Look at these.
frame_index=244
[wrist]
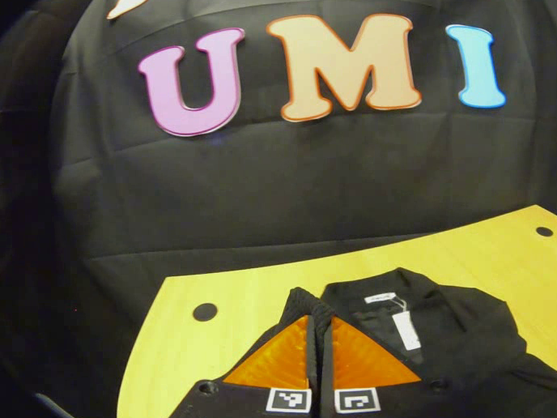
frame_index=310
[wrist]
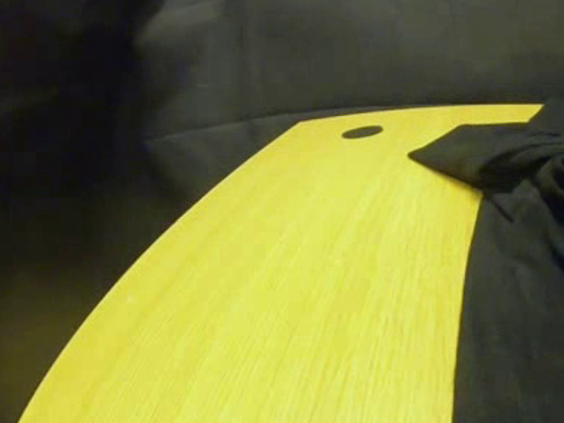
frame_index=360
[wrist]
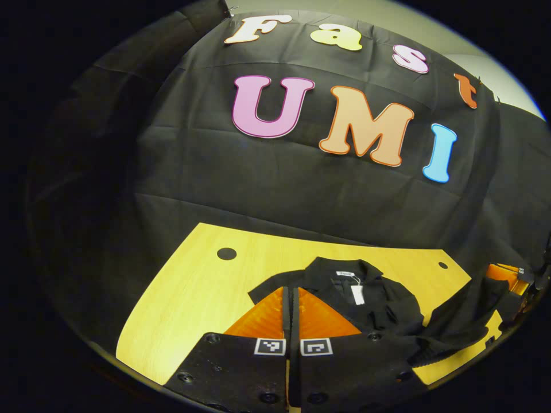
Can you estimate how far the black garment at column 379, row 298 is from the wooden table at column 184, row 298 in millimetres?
427 mm.

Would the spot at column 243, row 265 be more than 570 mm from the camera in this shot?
No.

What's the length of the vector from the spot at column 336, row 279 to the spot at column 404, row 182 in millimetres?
527 mm.

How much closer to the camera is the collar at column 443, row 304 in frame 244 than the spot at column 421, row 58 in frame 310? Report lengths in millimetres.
457 mm.

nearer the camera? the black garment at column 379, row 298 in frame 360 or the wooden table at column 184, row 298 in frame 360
The wooden table.

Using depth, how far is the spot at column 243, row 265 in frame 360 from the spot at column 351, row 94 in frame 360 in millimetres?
703 mm.

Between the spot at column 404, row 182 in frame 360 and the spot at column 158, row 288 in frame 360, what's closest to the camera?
The spot at column 158, row 288 in frame 360.

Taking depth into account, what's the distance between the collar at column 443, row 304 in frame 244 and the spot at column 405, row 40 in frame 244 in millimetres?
637 mm.

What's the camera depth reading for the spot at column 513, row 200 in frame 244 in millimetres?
536 mm.

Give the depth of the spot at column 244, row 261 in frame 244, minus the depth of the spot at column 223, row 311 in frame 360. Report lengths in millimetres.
436 mm.

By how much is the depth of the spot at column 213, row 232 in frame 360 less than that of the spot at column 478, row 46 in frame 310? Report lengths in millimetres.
190 mm.

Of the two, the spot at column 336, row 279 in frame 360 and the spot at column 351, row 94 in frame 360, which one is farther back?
The spot at column 351, row 94 in frame 360.

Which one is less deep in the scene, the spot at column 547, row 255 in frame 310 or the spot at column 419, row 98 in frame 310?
The spot at column 547, row 255 in frame 310.

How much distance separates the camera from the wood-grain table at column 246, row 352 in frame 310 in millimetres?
230 mm.

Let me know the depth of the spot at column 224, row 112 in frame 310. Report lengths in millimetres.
960 mm.

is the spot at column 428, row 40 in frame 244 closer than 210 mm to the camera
No.

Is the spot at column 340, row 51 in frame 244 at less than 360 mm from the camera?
No.

